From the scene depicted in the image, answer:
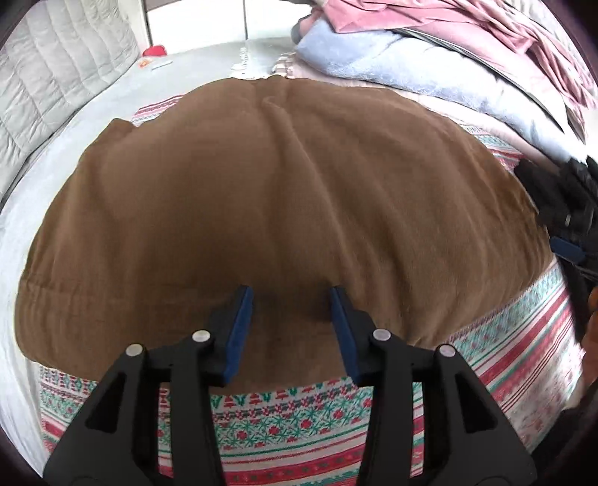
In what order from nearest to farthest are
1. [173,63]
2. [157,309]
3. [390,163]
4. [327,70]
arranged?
[157,309]
[390,163]
[327,70]
[173,63]

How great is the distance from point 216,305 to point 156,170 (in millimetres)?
138

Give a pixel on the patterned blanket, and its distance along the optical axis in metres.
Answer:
(299,419), 0.115 metres

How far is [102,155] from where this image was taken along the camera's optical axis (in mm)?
202

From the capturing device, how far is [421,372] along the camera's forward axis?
0.064 metres

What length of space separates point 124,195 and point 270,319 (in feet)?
0.559

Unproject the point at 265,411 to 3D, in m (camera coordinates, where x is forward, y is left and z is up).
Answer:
(0.118, 0.017, -0.112)

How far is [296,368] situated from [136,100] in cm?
70.0

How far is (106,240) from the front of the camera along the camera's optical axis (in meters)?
0.150

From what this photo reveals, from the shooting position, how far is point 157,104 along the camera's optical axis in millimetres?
397

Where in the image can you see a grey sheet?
(112, 101)

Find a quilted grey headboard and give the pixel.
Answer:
(55, 75)

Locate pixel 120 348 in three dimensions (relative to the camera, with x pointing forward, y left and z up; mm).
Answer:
(116, 121, -78)

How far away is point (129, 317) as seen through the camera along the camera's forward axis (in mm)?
127

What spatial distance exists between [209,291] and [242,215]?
0.185ft

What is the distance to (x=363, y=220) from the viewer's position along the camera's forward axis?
0.522 feet

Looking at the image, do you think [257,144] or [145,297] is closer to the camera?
[145,297]

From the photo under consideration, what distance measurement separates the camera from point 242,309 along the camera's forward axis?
0.098 metres

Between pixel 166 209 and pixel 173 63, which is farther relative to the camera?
pixel 173 63

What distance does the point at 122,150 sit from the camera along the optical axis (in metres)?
0.201
